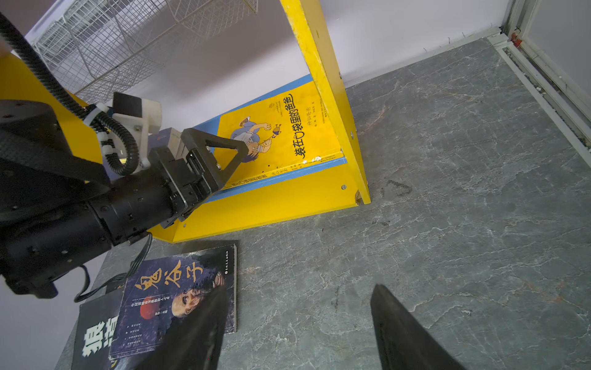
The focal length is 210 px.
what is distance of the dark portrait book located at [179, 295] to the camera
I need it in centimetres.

39.7 centimetres

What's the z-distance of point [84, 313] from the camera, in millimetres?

445 millimetres

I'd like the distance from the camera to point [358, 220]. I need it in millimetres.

369 millimetres

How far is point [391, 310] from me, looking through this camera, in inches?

3.0 inches

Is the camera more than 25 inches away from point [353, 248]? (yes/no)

no

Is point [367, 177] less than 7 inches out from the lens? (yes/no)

no

